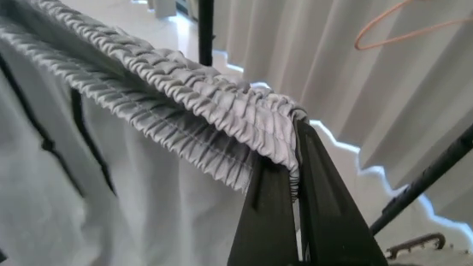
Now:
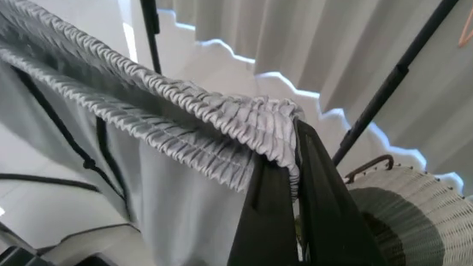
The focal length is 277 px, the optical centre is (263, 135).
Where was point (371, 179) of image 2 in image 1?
[416, 256]
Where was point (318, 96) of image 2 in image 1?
[359, 150]
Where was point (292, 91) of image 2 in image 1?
[331, 142]
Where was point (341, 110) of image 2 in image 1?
[382, 168]
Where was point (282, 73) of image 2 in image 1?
[323, 122]
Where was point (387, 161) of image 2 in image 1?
[437, 240]
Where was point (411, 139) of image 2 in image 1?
[461, 211]
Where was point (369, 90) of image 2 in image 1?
[416, 151]
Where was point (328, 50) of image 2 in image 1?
[374, 104]
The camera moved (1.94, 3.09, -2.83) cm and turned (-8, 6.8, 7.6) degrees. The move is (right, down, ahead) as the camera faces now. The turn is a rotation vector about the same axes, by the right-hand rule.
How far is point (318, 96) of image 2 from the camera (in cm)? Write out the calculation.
Same point in image 1: (359, 150)
Lens distortion: small
Without the rotation = (359, 150) rotated by (8, -6.8, -7.6) degrees = (322, 101)
Parallax in y = 101 - 96 = 5 px, too small to triangulate
Depth: about 146.4 cm
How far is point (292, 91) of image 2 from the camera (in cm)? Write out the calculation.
Same point in image 1: (331, 142)
Lens distortion: small
Without the rotation = (331, 142) rotated by (8, -6.8, -7.6) degrees = (295, 97)
Parallax in y = 97 - 91 = 6 px, too small to triangulate
Depth: about 149.6 cm
